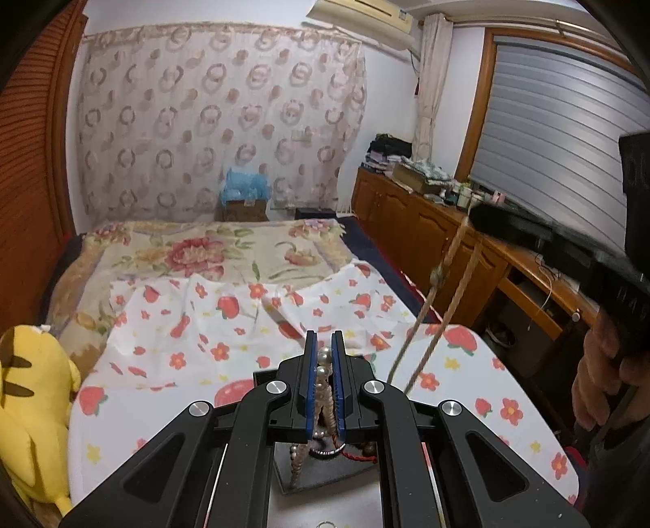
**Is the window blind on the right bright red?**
No, it's grey.

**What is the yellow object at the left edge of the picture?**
A plush toy with dark stripes.

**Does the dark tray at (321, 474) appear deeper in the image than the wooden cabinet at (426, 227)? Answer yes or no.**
No.

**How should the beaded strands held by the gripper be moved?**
Lift them slowly and keep them clear of other things so the strands don't snag or snap.

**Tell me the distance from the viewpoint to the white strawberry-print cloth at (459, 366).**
Roughly 0.36 m.

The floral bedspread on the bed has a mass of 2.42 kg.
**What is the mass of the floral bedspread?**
The floral bedspread has a mass of 2.42 kg.

